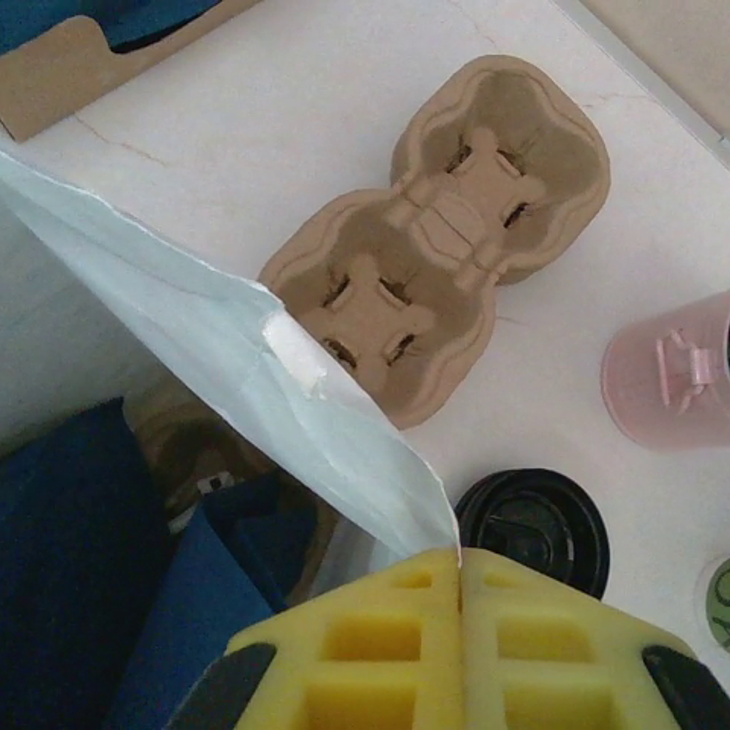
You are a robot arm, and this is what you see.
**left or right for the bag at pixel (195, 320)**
Left

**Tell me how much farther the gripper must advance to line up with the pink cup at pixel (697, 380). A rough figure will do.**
About 0.20 m

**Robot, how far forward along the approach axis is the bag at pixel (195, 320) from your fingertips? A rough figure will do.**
About 0.03 m

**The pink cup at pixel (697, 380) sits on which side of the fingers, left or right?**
Right

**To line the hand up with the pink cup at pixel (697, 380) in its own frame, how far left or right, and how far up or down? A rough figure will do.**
Right by 0.12 m, then down by 0.07 m

